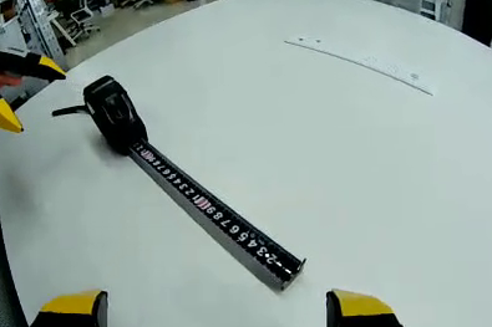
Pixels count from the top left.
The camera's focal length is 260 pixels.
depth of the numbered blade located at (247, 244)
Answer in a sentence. The distance from the camera to the numbered blade located at (247, 244) is 19.6cm.
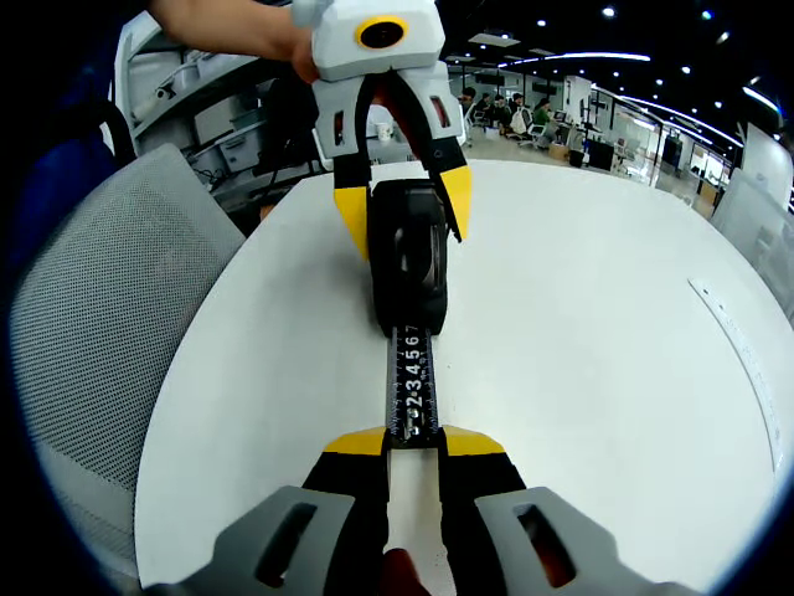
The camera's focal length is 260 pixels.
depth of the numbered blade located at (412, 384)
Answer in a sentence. The distance from the camera to the numbered blade located at (412, 384) is 13.1cm.
